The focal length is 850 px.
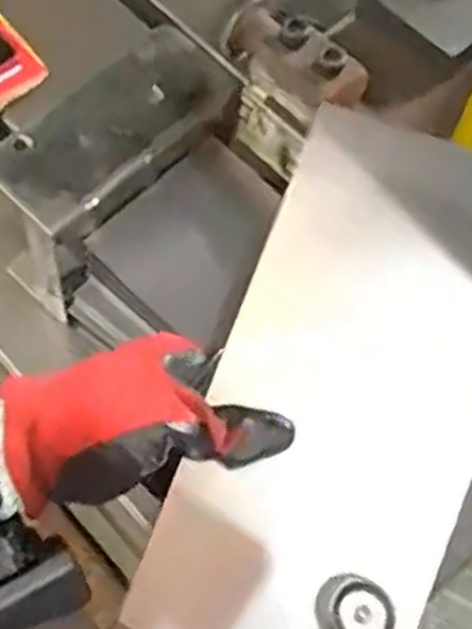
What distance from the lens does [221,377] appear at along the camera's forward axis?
0.385 meters

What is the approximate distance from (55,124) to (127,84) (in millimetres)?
59

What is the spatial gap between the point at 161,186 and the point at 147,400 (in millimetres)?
237

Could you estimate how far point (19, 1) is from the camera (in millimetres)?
793

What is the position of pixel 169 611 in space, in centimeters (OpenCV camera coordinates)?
(-2.9, 13.1, 36.6)

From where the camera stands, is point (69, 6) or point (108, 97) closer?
point (108, 97)

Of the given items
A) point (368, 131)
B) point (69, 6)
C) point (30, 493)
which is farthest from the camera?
point (69, 6)

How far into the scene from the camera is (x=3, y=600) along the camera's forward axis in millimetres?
337

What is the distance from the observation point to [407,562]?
366mm

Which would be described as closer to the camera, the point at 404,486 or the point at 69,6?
the point at 404,486

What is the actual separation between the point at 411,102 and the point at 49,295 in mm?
285

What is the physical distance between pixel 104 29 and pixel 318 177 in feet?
1.665

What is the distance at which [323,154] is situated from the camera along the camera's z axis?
396mm

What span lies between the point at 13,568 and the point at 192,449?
0.089m

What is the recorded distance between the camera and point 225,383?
0.384 m

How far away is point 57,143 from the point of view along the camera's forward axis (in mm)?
544

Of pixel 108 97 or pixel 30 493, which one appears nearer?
pixel 30 493

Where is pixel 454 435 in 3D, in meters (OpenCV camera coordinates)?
(0.095, 0.053, 0.376)

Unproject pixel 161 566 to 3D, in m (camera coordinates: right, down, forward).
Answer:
(-0.033, 0.113, 0.372)

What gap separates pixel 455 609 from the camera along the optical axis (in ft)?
1.814

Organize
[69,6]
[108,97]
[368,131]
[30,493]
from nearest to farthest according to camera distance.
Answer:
[30,493]
[368,131]
[108,97]
[69,6]

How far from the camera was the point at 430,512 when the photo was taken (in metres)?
0.369

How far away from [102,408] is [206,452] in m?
0.048
